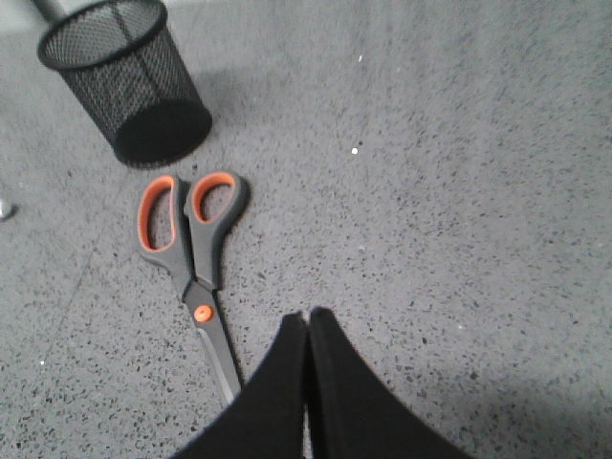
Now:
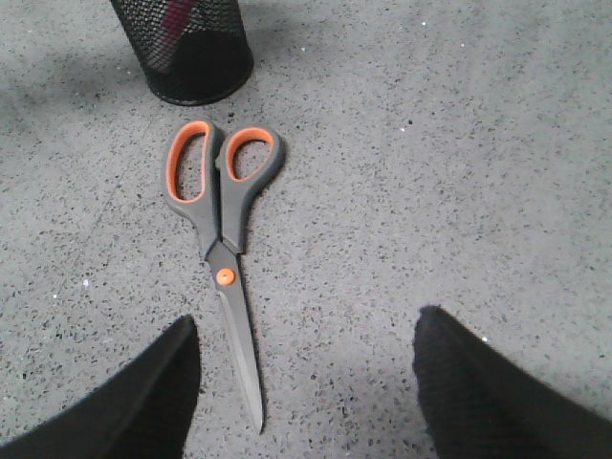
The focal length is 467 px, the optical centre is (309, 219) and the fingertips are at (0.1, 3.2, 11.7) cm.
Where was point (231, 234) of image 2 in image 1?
[204, 272]
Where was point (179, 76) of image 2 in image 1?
[142, 142]
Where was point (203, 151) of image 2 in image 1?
[170, 202]
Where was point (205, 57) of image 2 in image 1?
[163, 122]
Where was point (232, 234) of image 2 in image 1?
[206, 272]
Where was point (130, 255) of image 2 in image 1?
[111, 311]
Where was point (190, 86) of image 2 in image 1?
[154, 149]
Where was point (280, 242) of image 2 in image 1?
[253, 272]
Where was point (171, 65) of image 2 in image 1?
[134, 135]
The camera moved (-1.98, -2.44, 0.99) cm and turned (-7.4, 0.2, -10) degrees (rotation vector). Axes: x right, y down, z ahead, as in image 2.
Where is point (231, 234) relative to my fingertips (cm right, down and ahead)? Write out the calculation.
In image 1: (204, 272)
Lens distortion: small
Corrected for the turn = (204, 272) rotated by (7.4, -0.2, 10) degrees = (200, 193)
Shift in y = 193 - 234 = -41 px
Pixels from centre = 193 - 219 = -26 px
Depth = (focal length * move down - pixels from centre * move ahead) / shift = (467 * (-2.44) - (-26) * 0.99) / (-41) = (-1139.48 - (-25.74)) / (-41) = -1113.74 / (-41) = 27.2 cm
Right of the camera = (x - centre x) * depth / focal length = (231 - 309) * 27.2 / 467 = -4.5 cm
Down from the camera = (y - centre y) * depth / focal length = (234 - 219) * 27.2 / 467 = 0.9 cm
Offset = (right, down, depth) - fingertips = (-4.5, 0.9, 27.2) - (0.1, 3.2, 11.7) = (-4.6, -2.3, 15.5) cm
Would closing now pinch that exact spot? no
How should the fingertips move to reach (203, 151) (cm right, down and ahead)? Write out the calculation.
In image 1: (170, 202)
Lens distortion: small
Corrected for the turn = (170, 202) rotated by (7.4, -0.2, 10) degrees = (176, 117)
Shift in y = 117 - 151 = -34 px
Pixels from centre = 117 - 219 = -102 px
Depth = (focal length * move down - pixels from centre * move ahead) / shift = (467 * (-2.44) - (-102) * 0.99) / (-34) = (-1139.48 - (-100.98)) / (-34) = -1038.5 / (-34) = 30.5 cm
Right of the camera = (x - centre x) * depth / focal length = (203 - 309) * 30.5 / 467 = -6.9 cm
Down from the camera = (y - centre y) * depth / focal length = (151 - 219) * 30.5 / 467 = -4.4 cm
Offset = (right, down, depth) - fingertips = (-6.9, -4.4, 30.5) - (0.1, 3.2, 11.7) = (-7.0, -7.6, 18.8) cm
Would closing now pinch that exact spot? no
